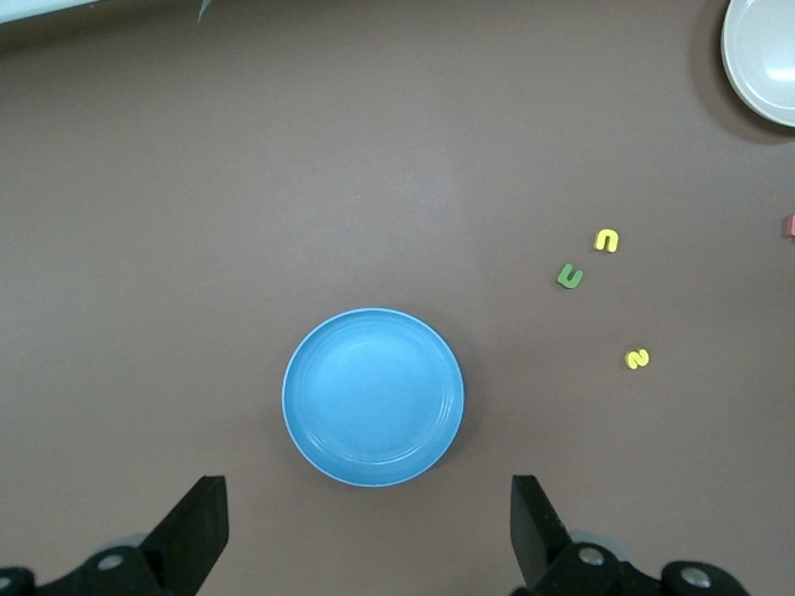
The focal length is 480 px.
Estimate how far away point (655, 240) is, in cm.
54.7
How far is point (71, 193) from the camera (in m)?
0.529
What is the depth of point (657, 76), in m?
0.538
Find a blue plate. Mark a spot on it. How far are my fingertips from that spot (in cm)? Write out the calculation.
Where the fingertips would meet: at (371, 485), depth ~ 16.4 cm
Blue plate: at (374, 385), depth ~ 54.4 cm
Ahead = object depth - fingertip depth = 54.4 - 16.4 = 38.0 cm
Right of the fingertips ~ -2.0 cm
Down from the fingertips ~ 3.0 cm
Total distance = sqrt(ahead**2 + right**2 + down**2) = sqrt(38.0**2 + (-2.0)**2 + 3.0**2) = 38.2 cm
